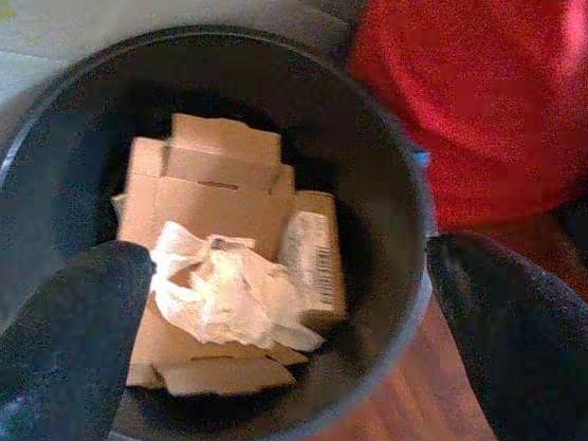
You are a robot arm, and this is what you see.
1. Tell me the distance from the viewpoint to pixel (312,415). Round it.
25 centimeters
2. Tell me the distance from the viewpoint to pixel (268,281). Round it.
38 centimeters
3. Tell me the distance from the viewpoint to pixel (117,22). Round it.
30 centimeters
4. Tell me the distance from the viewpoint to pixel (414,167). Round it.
32 centimeters
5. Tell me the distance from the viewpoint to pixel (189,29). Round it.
33 centimeters
